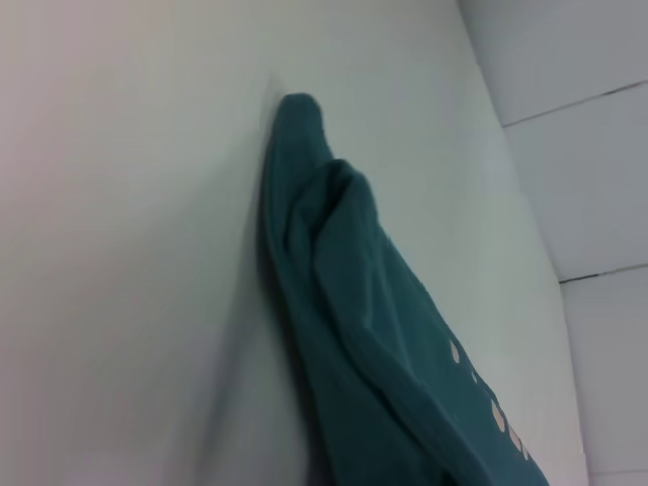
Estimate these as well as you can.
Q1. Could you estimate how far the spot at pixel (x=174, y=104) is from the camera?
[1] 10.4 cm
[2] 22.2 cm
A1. [2]

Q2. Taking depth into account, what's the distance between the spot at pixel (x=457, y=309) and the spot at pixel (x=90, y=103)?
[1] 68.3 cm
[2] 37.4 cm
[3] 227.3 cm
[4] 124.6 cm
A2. [2]

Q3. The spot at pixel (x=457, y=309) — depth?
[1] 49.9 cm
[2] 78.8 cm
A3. [1]

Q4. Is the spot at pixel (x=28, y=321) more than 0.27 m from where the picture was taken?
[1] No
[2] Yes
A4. [1]

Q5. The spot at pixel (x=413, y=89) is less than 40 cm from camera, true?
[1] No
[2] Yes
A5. [1]

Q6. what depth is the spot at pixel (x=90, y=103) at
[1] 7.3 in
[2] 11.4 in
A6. [1]

